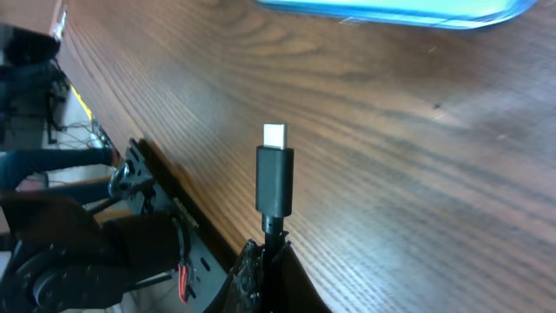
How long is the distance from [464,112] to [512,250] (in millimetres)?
79

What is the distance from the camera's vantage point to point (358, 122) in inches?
7.92

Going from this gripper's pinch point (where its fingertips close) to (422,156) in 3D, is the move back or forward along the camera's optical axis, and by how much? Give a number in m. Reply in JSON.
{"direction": "forward", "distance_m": 0.081}

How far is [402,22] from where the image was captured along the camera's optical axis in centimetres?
18.1

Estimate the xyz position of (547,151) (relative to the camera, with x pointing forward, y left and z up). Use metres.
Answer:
(0.141, -0.137, 0.002)

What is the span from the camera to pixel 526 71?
145 mm

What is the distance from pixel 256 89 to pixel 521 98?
188 millimetres

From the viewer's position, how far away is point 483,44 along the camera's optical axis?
0.510 feet

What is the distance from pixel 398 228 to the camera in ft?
0.611

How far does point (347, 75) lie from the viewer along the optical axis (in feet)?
0.674

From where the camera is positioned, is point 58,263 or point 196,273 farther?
point 196,273

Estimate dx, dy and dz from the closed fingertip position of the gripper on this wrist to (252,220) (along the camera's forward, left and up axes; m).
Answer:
(0.174, 0.022, -0.027)

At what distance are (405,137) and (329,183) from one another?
6.4 cm

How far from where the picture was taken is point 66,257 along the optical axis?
18.6 cm

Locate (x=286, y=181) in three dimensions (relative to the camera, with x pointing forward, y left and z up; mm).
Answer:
(87, -3, -8)

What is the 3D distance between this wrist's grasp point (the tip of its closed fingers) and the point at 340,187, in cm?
12.7

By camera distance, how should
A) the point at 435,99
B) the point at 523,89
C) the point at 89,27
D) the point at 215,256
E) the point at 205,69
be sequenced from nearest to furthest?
1. the point at 523,89
2. the point at 435,99
3. the point at 215,256
4. the point at 205,69
5. the point at 89,27

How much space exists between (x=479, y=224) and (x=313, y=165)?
113mm

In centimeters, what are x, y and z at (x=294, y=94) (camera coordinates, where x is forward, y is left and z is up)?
(23.4, -1.6, 5.1)

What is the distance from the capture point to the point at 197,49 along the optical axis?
313mm

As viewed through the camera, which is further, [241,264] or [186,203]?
[186,203]

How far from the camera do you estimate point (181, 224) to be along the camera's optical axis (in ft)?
0.921

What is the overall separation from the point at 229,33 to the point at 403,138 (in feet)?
0.643

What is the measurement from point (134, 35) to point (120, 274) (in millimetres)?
337

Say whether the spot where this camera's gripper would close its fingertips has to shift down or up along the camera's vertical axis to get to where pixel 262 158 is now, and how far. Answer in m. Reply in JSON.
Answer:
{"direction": "up", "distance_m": 0.034}

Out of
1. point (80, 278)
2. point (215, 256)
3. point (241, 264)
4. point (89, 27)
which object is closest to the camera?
point (241, 264)

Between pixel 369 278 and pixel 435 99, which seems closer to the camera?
pixel 435 99
